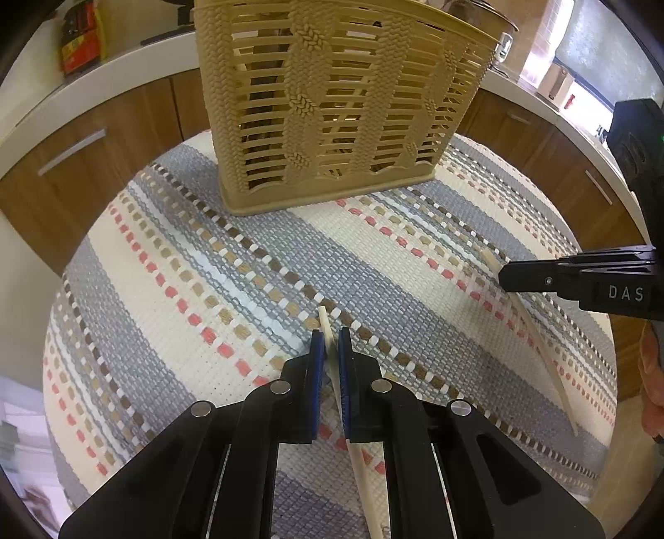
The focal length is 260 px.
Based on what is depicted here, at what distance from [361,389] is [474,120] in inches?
25.08

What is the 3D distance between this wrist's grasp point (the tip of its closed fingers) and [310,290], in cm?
3.2

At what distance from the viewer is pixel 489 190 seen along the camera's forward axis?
0.222 metres

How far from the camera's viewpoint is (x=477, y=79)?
11.7 cm

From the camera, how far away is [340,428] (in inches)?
4.35

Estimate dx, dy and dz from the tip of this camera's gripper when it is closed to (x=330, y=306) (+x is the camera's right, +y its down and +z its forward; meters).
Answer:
(0.000, -0.017, 0.010)

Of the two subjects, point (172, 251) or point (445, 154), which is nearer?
point (172, 251)

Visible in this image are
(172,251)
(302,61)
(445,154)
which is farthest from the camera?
(445,154)

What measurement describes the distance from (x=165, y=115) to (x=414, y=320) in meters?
0.370

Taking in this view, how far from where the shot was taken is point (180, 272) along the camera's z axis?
0.138 m

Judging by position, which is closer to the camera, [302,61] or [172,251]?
[302,61]

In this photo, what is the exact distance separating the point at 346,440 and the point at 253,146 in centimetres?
16.1

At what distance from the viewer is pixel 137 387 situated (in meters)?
0.101

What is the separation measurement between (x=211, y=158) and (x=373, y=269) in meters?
0.167

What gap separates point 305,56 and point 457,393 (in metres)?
0.192

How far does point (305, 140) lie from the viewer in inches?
5.10

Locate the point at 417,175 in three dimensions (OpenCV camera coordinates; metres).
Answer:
(0.074, -0.086, 0.200)

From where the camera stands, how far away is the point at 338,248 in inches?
6.32

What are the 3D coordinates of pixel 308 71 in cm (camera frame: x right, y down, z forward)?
(-1.1, -9.4, 9.0)

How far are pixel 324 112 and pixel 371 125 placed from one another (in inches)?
1.26

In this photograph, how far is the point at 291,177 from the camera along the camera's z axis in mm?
152

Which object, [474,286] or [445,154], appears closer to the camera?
[474,286]

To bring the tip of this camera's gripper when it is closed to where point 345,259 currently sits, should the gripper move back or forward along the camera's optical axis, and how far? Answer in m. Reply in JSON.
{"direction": "forward", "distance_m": 0.026}

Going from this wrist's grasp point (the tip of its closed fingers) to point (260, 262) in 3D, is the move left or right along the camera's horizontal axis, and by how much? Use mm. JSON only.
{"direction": "left", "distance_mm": 42}

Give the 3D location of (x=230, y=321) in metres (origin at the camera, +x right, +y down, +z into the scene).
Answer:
(-0.055, 0.025, 0.129)

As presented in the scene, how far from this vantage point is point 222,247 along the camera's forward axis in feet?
0.491

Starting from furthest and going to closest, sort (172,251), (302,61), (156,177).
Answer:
(156,177)
(172,251)
(302,61)
